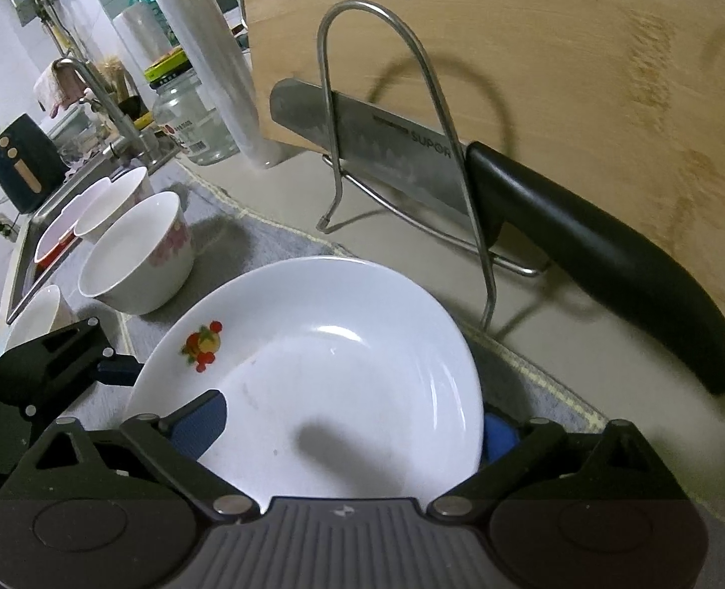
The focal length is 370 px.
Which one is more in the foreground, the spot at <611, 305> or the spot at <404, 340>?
the spot at <611, 305>

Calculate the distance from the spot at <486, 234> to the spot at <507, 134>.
about 4.4 cm

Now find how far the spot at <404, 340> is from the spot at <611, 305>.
about 9.1 cm

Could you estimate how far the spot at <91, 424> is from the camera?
about 21.3 cm

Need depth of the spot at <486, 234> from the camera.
about 15.2 cm

